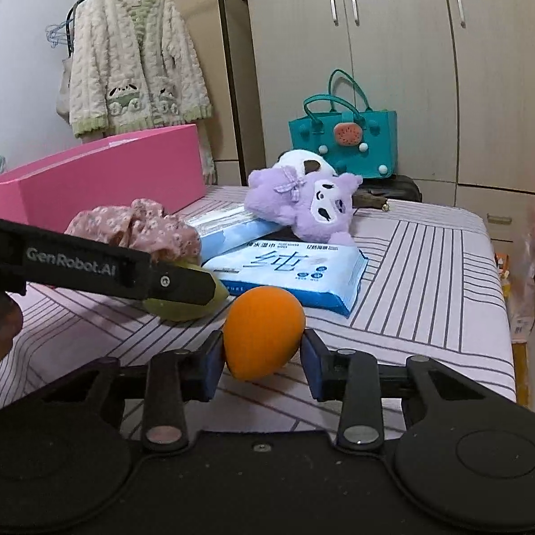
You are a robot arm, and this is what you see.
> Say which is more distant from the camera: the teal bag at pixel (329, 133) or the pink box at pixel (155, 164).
The teal bag
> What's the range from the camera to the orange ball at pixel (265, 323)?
About 13.6 cm
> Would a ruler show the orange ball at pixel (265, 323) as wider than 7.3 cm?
Nope
